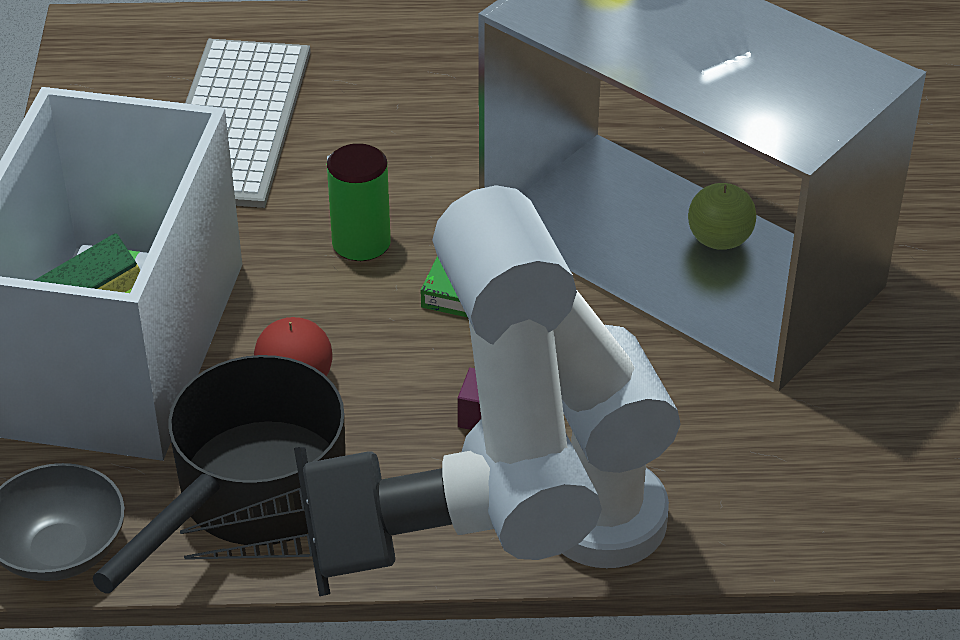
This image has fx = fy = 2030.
### which one is more distant the keyboard at pixel (251,105) or the pot at pixel (240,442)
The keyboard.

### Say how far the surface at (408,329) is from the can at pixel (359,201). Use feet.
0.5 feet.

### Calculate the distance from the pot at pixel (240,442) to the keyboard at pixel (251,105). Use feet.
1.8 feet.

### Guess how far the surface at (407,593) is from the lens. Use feet.
6.3 feet.

### how about the can at pixel (359,201), is it farther than 10 feet from the camera
Return a boolean.
False

### Out of the surface at (630,608) and the surface at (214,82), which one is the farther away?
The surface at (214,82).

### depth from camera for the surface at (376,345)
Use feet.
7.1 feet.

